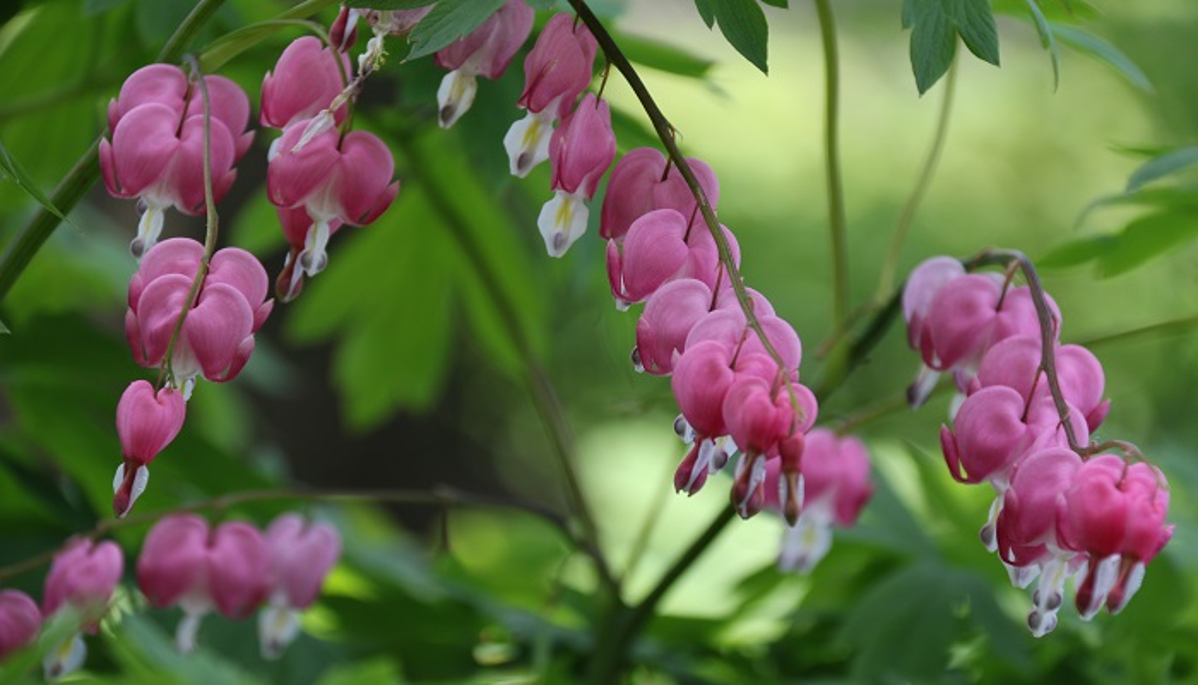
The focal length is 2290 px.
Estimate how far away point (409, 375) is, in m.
0.756
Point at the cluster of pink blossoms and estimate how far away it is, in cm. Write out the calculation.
Pixel: (1034, 442)
Edges: (938, 257), (1120, 607)
Span in pixels = sqrt((1120 - 938)^2 + (607 - 257)^2) = 394 px
Real span: about 6.4 cm
Distance from the camera = focal length * real span / span in pixels = 2290 * 6.4 / 394 = 37.2 cm
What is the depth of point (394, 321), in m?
0.749
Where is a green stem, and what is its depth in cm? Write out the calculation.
Pixel: (529, 362)
Edges: (403, 132), (618, 584)
Span in pixels = sqrt((618 - 403)^2 + (584 - 132)^2) = 501 px
Real span: about 12.7 cm
Distance from the camera = focal length * real span / span in pixels = 2290 * 12.7 / 501 = 58.0 cm
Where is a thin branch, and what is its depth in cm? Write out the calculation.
Pixel: (919, 187)
Edges: (878, 300), (955, 62)
Span in pixels = sqrt((955 - 878)^2 + (300 - 62)^2) = 250 px
Real span: about 5.5 cm
Distance from the camera = focal length * real span / span in pixels = 2290 * 5.5 / 250 = 50.4 cm
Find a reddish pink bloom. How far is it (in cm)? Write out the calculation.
Pixel: (171, 144)
Edges: (130, 247), (209, 76)
Span in pixels = sqrt((209 - 130)^2 + (247 - 76)^2) = 188 px
Real span: about 3.1 cm
Distance from the camera = focal length * real span / span in pixels = 2290 * 3.1 / 188 = 37.8 cm
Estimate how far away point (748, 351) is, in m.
0.350
